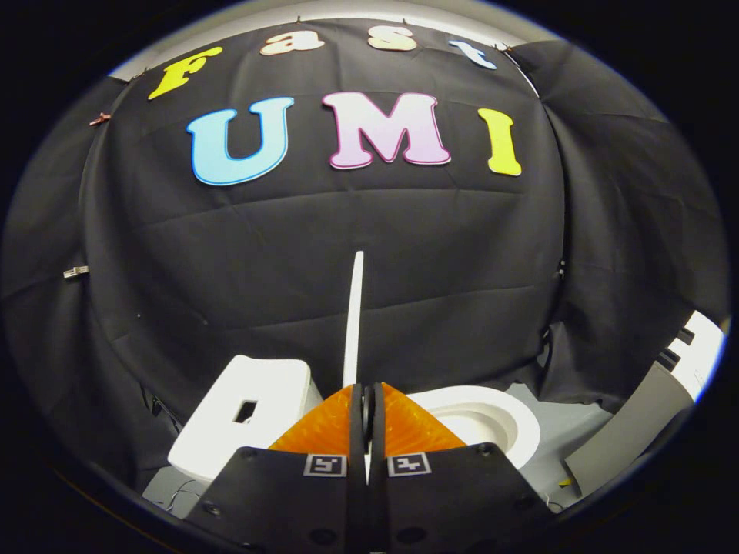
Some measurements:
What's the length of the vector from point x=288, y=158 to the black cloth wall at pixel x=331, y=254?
approx. 338 mm
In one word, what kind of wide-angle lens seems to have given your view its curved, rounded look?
Fisheye
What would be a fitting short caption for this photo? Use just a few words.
Gripper facing a lettered black curtain
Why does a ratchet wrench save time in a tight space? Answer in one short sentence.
It lets you keep turning a fastener by swinging the handle back and forth without lifting the wrench off.
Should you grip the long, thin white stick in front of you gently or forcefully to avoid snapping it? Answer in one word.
Gently
